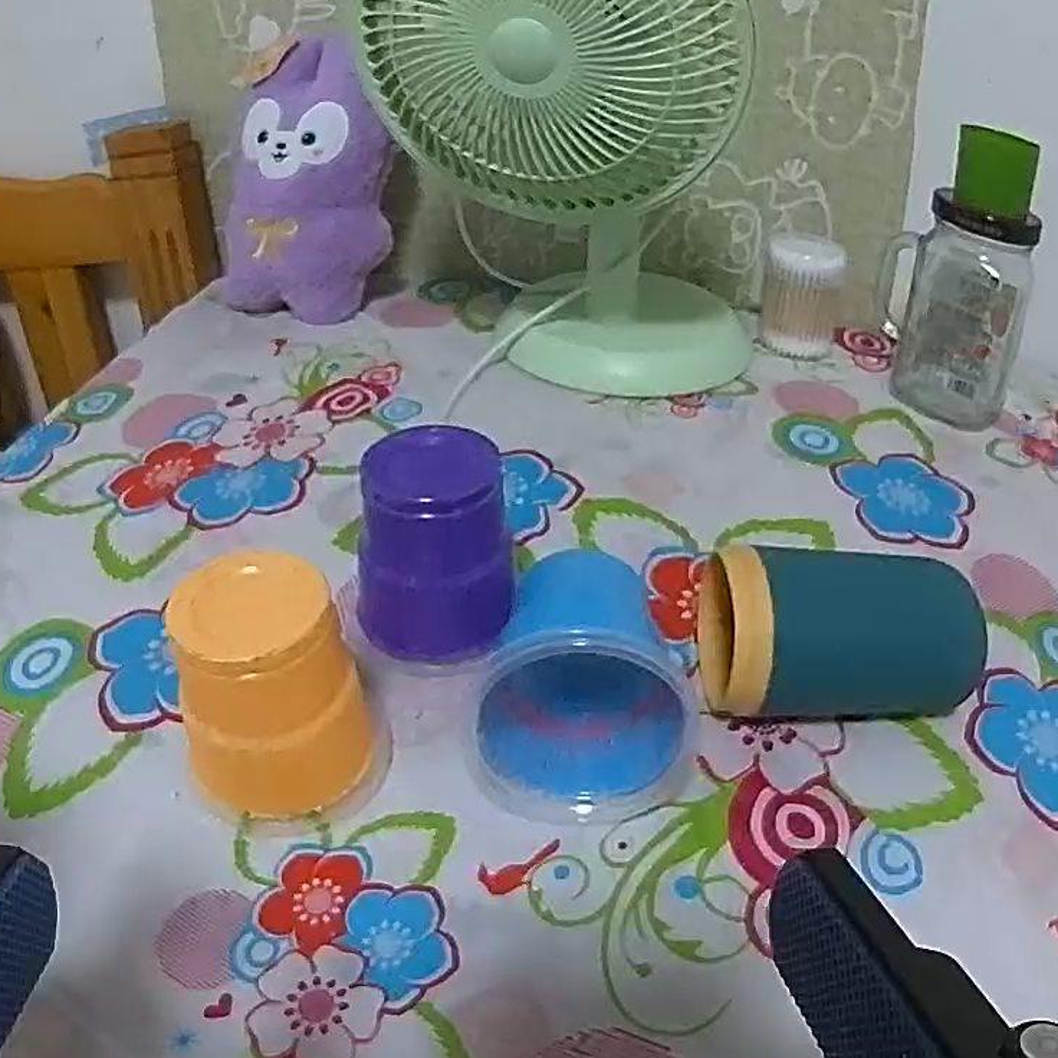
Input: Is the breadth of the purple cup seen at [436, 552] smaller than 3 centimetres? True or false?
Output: false
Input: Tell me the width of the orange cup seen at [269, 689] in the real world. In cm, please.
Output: 5.7 centimetres
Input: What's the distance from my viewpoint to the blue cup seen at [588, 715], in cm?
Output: 31.6 centimetres
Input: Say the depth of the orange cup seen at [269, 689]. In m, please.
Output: 0.262 metres
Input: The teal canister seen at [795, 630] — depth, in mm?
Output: 288 millimetres
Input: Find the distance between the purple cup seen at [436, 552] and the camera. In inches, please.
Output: 12.7 inches
